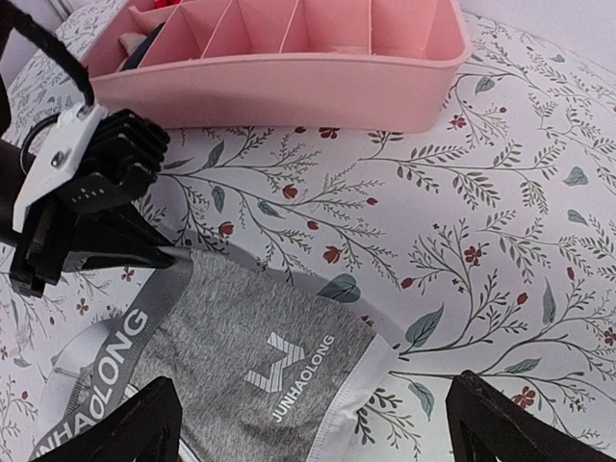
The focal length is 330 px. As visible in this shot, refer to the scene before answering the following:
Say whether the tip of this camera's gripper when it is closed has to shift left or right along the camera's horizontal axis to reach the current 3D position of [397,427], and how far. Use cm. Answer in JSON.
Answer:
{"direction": "right", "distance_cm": 5.3}

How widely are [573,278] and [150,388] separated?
26.4 centimetres

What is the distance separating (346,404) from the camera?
0.536 ft

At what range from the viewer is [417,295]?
0.652ft

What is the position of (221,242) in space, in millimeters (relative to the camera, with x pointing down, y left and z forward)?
(10, 62, 226)

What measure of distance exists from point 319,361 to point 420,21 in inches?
11.03

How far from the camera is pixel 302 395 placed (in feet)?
0.53

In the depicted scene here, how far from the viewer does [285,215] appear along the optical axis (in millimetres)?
228

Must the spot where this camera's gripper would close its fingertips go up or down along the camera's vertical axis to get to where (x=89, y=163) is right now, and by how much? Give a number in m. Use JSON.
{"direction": "up", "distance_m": 0.075}

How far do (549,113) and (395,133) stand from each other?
16.2 centimetres

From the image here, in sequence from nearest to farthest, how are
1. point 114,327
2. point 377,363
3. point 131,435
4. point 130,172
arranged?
1. point 131,435
2. point 130,172
3. point 377,363
4. point 114,327

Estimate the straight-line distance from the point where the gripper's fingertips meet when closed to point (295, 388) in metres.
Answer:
0.08

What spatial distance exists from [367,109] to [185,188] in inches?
5.93

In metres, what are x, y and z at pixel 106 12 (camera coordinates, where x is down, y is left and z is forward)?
(-0.369, 0.348, 0.401)

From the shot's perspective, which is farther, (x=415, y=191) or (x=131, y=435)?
(x=415, y=191)

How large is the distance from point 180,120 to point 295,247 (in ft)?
0.49

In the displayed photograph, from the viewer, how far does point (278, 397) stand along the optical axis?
161 mm

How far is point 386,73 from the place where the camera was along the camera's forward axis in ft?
0.58

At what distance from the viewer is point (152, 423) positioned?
0.08 m

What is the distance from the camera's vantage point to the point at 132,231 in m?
0.18

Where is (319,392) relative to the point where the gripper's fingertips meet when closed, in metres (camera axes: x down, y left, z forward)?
(0.037, -0.004, 0.071)

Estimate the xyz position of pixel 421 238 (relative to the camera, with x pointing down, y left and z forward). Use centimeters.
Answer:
(0.7, -7.5, 21.2)

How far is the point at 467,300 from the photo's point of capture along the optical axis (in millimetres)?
193

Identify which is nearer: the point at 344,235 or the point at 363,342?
the point at 363,342

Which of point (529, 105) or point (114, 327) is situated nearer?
point (114, 327)

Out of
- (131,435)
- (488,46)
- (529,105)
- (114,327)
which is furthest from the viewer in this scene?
(488,46)

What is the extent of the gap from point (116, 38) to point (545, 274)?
416mm
